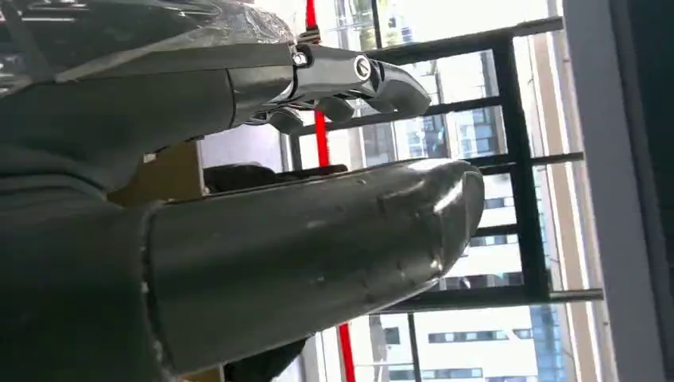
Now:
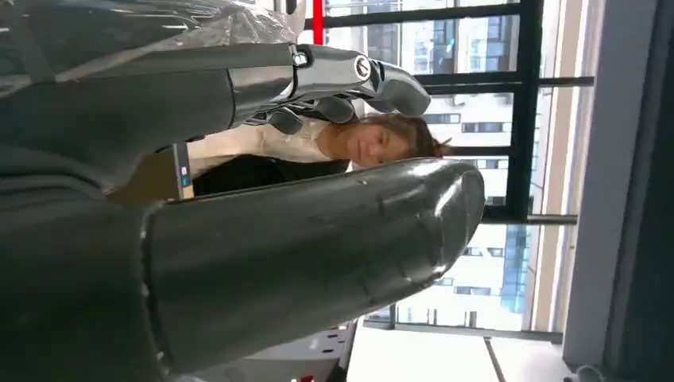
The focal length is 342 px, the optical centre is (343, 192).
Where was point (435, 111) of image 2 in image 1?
hidden
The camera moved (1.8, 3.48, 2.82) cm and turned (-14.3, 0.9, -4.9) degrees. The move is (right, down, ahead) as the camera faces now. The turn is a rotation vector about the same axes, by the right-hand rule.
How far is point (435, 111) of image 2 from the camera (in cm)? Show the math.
Match in image 1: hidden, so can't triangulate
Depth by eye ≈ 276.3 cm
